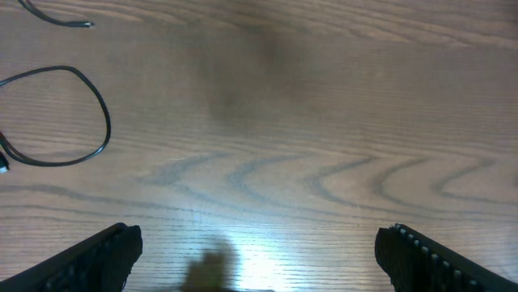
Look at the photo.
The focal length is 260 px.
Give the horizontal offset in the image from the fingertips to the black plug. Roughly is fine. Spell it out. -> left three hundred twenty-five millimetres
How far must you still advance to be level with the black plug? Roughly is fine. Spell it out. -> two hundred fifteen millimetres
